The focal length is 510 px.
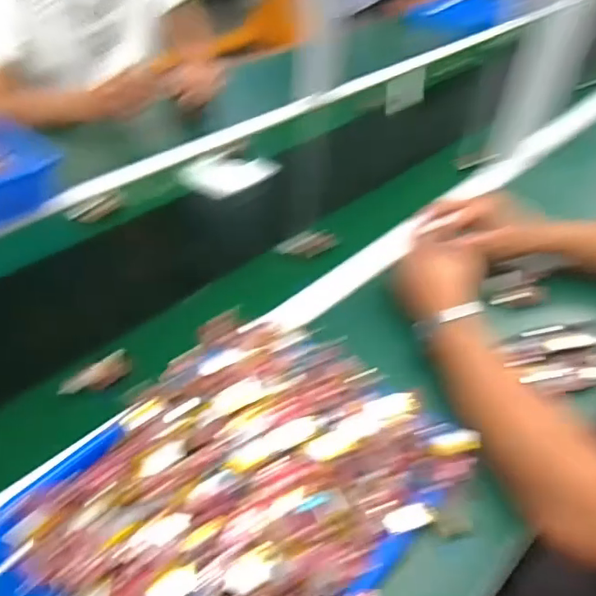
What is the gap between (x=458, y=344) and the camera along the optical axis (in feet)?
1.72

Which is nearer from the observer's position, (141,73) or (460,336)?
(460,336)

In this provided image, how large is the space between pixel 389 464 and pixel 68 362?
0.60m

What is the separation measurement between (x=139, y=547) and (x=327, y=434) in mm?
161

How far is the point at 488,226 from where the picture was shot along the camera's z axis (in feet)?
2.13

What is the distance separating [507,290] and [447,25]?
1.43 metres

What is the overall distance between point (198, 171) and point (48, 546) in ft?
2.60

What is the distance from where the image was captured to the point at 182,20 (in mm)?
1253

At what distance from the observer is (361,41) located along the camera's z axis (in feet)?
6.37

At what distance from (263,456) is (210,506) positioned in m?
0.05

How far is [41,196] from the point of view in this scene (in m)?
0.84

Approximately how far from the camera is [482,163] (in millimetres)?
962

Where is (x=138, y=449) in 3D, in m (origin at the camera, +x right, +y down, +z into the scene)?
(-0.127, 0.121, 0.383)

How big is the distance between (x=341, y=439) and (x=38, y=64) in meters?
1.01

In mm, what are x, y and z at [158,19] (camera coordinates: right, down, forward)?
(-316, -603, 1208)

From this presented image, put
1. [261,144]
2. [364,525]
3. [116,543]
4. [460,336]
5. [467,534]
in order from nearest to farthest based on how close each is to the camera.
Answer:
[116,543]
[364,525]
[467,534]
[460,336]
[261,144]

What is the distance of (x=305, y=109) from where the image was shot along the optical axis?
1.10m

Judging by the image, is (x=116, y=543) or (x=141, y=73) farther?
(x=141, y=73)

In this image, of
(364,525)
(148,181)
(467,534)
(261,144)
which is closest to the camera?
(364,525)

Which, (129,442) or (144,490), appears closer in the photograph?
(144,490)

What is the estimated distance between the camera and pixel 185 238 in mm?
999

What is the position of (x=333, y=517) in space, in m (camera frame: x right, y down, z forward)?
(0.025, 0.156, 0.345)

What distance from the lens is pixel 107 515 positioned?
34.9 cm
